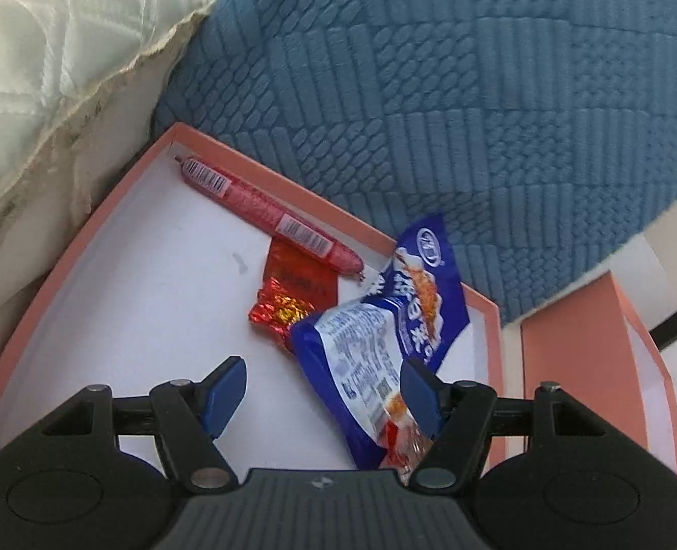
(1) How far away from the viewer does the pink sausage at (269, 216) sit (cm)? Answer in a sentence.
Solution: The depth is 26.2 centimetres.
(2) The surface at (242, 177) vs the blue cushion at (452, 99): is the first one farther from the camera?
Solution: Yes.
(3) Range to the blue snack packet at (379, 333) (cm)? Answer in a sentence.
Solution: It's roughly 24.5 centimetres from the lens.
